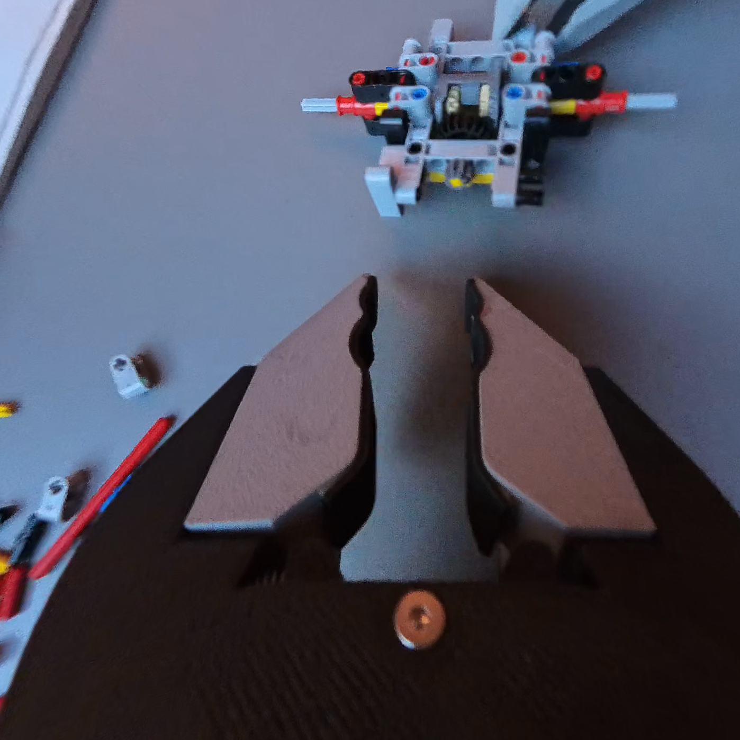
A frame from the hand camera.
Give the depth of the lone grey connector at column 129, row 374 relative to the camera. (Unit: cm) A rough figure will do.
approximately 16 cm
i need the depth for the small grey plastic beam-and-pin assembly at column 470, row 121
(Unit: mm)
approximately 133 mm
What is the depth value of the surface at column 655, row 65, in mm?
approximately 149 mm
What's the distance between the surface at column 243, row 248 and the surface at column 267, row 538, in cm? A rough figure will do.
approximately 13 cm
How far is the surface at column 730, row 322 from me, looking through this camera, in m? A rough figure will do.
approximately 0.14 m
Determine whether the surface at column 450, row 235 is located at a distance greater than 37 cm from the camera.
no
